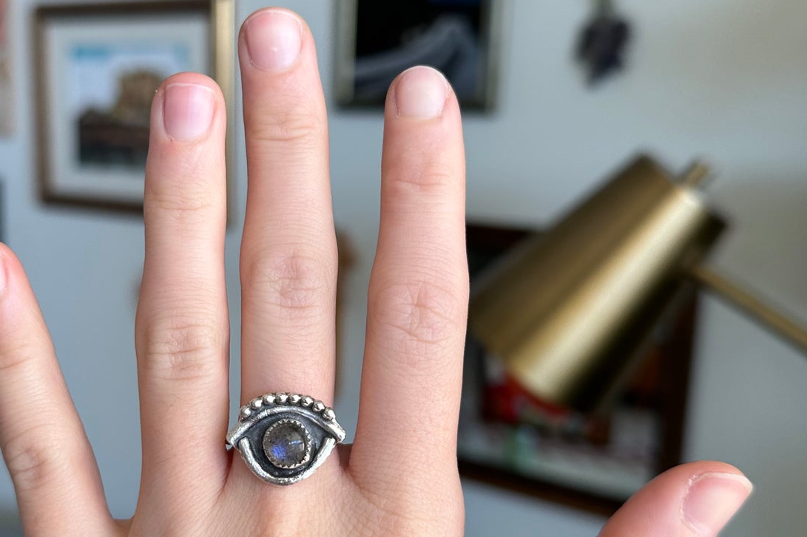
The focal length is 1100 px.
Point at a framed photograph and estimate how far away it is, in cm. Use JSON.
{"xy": [563, 433], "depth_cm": 118.4}
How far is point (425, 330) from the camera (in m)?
0.58
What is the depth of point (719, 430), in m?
1.09
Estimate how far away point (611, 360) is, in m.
0.88
